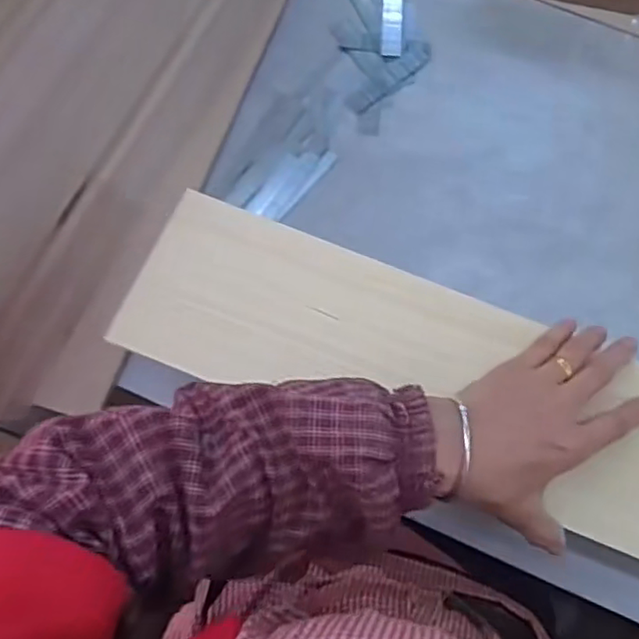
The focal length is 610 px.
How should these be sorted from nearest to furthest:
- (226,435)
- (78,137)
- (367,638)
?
(367,638)
(226,435)
(78,137)

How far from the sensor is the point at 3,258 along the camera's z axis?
0.539 m

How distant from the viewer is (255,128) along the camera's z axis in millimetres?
696

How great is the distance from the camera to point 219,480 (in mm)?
312

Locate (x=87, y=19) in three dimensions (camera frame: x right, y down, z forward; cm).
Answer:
(-17.2, -23.3, 48.5)

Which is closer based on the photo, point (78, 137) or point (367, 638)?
point (367, 638)

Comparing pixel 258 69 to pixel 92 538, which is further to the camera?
pixel 258 69

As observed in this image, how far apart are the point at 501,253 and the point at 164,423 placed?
0.433 metres

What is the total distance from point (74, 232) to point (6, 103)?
0.475 feet

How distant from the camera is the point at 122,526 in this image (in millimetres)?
295

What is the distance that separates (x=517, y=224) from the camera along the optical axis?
631 mm

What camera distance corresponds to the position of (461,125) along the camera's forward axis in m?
0.654

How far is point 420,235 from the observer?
64.8 cm

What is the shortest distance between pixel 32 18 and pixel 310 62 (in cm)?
32.8

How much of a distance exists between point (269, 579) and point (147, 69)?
0.436m

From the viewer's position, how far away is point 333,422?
31.8 cm

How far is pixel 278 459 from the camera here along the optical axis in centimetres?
32.3

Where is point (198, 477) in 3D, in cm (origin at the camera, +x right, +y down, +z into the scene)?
(-5.1, 6.9, 30.8)

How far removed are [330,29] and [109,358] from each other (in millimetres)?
435

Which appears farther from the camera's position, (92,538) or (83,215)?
(83,215)

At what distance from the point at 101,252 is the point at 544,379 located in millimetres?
442

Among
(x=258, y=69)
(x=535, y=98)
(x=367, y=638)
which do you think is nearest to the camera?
(x=367, y=638)

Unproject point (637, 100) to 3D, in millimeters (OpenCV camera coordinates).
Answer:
(360, -249, 615)
